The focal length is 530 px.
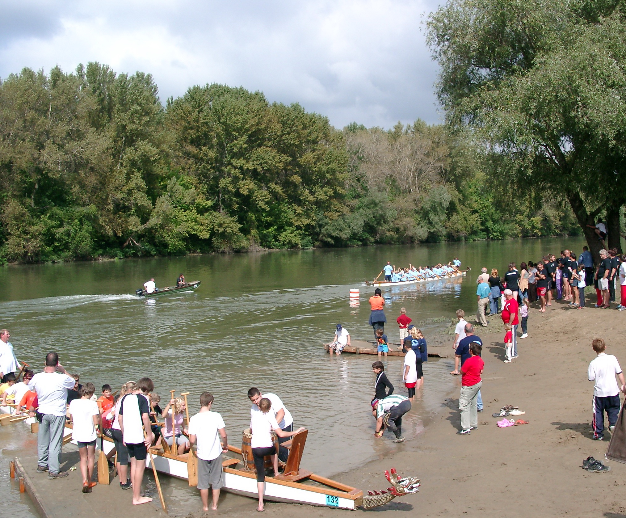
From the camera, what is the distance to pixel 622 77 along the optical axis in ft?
59.1

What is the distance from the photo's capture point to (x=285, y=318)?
78.8ft

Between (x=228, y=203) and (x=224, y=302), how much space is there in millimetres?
40313

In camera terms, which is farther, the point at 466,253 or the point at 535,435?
the point at 466,253

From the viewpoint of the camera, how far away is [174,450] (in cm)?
897

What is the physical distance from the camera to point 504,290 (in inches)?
695

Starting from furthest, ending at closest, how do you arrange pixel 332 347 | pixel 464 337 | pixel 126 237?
pixel 126 237
pixel 332 347
pixel 464 337

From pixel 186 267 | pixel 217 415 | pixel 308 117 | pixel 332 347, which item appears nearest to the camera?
pixel 217 415

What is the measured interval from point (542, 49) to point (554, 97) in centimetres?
374

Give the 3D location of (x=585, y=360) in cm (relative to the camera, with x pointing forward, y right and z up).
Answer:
(1304, 671, -251)

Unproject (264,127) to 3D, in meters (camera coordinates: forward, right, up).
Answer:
(66.19, -6.07, 16.48)

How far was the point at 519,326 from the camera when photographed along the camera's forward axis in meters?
17.0

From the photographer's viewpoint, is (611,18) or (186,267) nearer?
(611,18)

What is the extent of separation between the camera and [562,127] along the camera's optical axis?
63.8 ft

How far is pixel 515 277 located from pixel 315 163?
185 feet

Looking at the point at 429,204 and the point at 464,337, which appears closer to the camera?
the point at 464,337

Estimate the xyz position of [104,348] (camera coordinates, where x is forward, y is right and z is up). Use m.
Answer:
(19.17, -7.56, -3.25)

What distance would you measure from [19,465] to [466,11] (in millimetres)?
23148

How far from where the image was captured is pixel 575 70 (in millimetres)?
18484

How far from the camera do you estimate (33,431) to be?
11086 mm

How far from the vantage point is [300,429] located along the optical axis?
8.34m

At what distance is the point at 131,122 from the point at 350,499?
54.5 m

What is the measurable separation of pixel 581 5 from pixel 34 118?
44391 millimetres
